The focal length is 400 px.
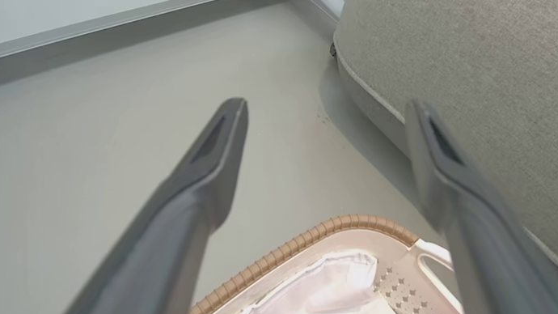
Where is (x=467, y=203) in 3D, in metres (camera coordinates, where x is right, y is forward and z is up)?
(0.038, 0.079, -0.010)

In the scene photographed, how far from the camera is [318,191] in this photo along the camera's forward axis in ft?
1.505

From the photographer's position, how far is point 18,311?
0.353m

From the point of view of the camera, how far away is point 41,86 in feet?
1.601

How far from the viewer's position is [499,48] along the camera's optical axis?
0.312 m

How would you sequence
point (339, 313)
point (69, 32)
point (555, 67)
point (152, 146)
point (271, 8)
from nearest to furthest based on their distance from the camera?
point (555, 67) → point (339, 313) → point (152, 146) → point (69, 32) → point (271, 8)

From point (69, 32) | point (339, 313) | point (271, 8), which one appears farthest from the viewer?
point (271, 8)

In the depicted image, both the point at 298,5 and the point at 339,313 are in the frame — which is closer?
the point at 339,313

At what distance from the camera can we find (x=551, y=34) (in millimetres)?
281

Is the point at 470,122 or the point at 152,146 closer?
the point at 470,122

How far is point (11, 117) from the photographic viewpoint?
1.498ft

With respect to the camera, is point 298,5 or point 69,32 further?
point 298,5

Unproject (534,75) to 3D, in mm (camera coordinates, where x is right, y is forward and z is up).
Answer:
(207, 300, 65)

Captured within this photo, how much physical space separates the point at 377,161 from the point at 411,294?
0.201 m

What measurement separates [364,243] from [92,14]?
1.536 feet

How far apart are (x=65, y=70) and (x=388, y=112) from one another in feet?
1.309

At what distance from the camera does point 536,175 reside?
1.094 ft

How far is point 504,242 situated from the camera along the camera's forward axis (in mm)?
70

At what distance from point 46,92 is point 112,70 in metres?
0.079

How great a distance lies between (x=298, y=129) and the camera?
1.664ft

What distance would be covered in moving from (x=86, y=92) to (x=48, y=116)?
5.1 centimetres

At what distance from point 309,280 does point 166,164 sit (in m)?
0.219

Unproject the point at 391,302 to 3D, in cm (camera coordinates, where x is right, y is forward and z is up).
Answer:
(9.8, 34.6, -12.5)
